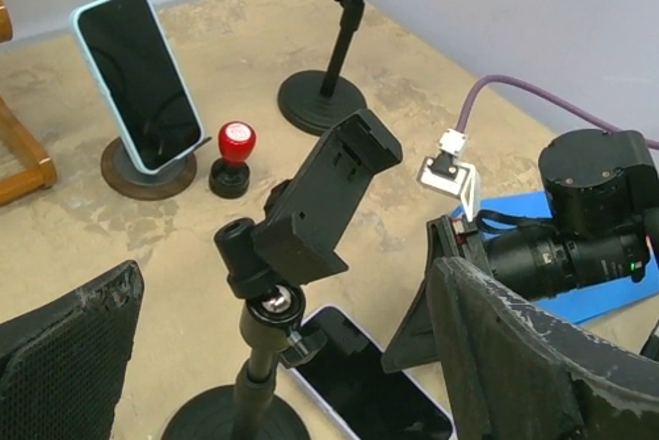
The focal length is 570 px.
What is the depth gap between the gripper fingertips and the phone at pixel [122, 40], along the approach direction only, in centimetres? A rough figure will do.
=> 32 cm
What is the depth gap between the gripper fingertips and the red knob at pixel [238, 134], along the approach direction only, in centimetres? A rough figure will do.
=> 30 cm
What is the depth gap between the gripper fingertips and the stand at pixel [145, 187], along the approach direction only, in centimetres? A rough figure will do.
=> 28 cm
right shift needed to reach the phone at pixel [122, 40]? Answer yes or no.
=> no
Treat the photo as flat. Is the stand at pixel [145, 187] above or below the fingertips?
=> above
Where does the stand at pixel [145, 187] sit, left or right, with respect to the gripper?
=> left
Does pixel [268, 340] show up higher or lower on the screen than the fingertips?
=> lower
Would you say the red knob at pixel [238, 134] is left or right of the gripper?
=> left
